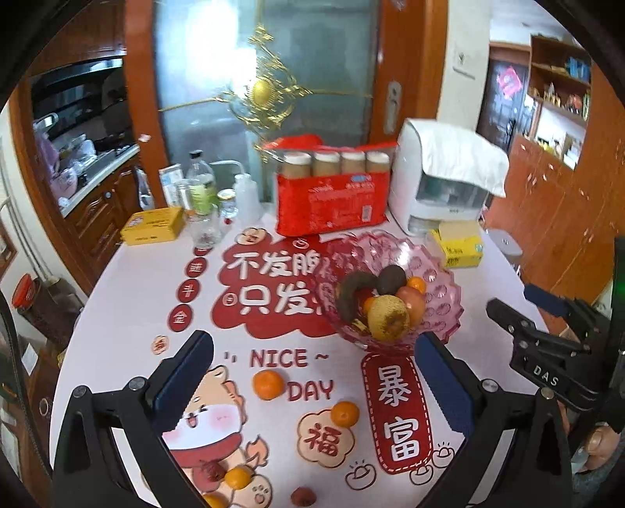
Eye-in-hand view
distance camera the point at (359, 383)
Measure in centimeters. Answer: Roughly 32.8 cm
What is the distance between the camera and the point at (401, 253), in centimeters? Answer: Roughly 47.0 cm
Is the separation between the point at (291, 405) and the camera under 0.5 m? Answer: Yes
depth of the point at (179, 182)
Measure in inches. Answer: Roughly 22.3 in
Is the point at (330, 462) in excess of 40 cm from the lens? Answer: No
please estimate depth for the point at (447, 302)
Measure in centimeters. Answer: Roughly 37.7 cm
